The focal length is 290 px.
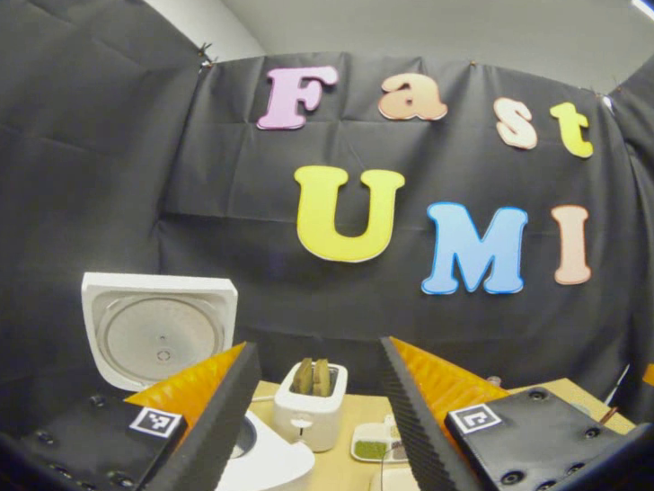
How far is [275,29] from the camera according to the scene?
1.786 m

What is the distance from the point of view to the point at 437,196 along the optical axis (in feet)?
2.841

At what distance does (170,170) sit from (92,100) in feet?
1.483

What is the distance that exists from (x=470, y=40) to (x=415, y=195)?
2.030 m

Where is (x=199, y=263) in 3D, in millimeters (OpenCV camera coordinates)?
(-440, 80, 926)

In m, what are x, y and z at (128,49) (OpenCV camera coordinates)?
(-0.730, -0.799, 0.609)

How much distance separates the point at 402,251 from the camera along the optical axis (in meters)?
0.873

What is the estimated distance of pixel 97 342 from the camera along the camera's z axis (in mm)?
309

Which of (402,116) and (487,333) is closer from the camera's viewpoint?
(487,333)

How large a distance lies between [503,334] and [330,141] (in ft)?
3.130

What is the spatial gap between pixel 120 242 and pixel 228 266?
391 mm

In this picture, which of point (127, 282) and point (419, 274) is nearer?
point (127, 282)

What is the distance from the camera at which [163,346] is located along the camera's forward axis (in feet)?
1.312

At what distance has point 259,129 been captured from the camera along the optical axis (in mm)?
945

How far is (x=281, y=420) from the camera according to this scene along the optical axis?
1.540 ft

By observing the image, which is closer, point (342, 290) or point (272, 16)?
point (342, 290)

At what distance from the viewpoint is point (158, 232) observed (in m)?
0.933

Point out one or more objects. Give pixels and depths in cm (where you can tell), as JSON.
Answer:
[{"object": "lid", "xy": [159, 338], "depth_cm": 39.0}, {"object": "flat cream-colored container", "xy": [393, 490]}]
